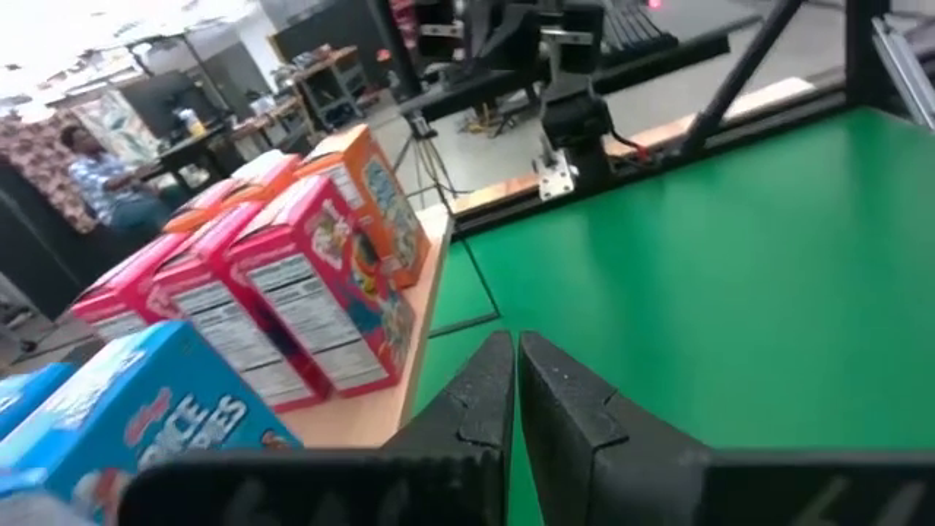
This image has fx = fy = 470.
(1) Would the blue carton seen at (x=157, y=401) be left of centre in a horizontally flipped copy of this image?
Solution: No.
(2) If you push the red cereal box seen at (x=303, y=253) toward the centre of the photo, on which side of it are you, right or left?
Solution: Left.
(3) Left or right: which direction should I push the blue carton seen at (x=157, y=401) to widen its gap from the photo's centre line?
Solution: Left.
